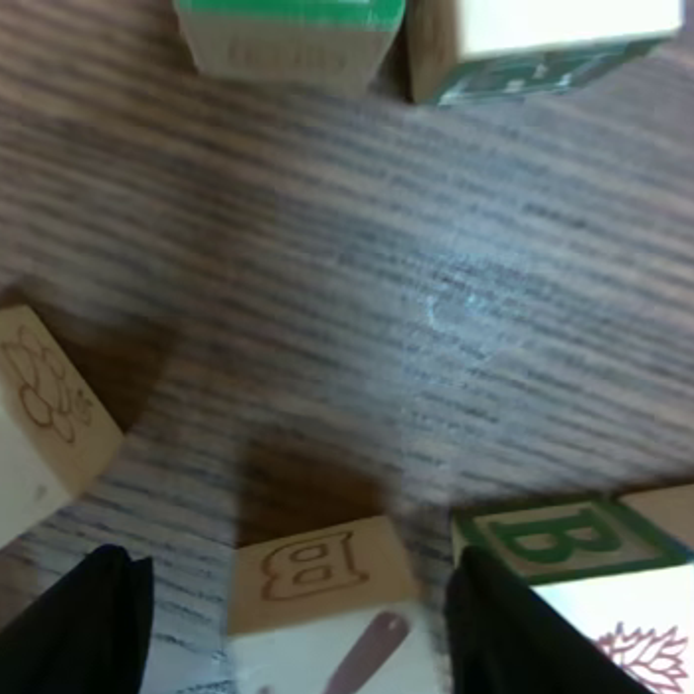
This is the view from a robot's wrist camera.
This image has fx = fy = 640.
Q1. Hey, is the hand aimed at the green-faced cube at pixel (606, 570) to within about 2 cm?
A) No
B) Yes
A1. A) No

